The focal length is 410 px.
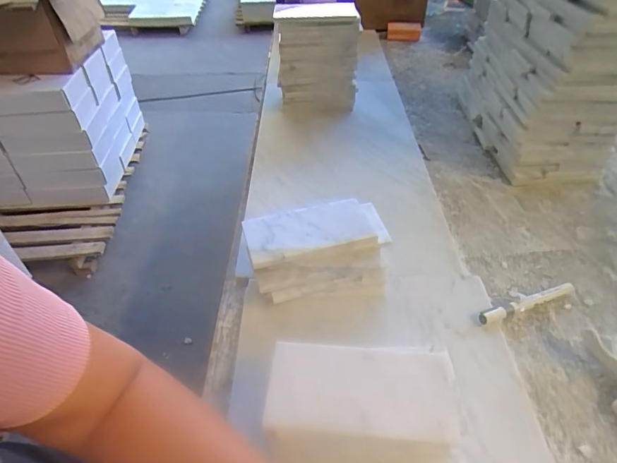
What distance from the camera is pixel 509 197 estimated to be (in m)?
0.66

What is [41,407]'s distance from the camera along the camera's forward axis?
0.812 feet

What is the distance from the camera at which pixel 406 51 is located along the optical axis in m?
0.99

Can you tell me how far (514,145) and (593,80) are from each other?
0.443ft

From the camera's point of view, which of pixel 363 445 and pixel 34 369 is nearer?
pixel 34 369

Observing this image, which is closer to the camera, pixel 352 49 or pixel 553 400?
pixel 553 400

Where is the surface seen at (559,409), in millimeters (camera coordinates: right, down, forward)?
(255, 181, 420)

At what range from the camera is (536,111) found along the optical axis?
0.62 metres

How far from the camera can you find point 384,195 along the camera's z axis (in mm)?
643

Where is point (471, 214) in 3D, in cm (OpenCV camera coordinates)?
(24.8, -2.6, 63.1)

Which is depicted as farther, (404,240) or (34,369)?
(404,240)

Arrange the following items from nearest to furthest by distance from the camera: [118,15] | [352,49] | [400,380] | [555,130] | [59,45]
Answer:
[400,380] → [555,130] → [352,49] → [59,45] → [118,15]

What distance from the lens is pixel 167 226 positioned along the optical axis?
5.249 ft

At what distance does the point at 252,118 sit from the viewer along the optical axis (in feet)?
5.80

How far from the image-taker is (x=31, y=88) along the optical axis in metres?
1.25

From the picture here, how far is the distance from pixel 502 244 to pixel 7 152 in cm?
149.3

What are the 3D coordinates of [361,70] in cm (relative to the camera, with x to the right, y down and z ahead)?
(10.0, -30.2, 77.6)

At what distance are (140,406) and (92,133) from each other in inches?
50.89

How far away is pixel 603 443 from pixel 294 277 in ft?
1.12

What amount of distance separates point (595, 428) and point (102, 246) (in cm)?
141.6

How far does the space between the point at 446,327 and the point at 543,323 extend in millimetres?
119

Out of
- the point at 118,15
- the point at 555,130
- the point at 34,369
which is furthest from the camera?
the point at 118,15

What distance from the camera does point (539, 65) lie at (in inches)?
24.73
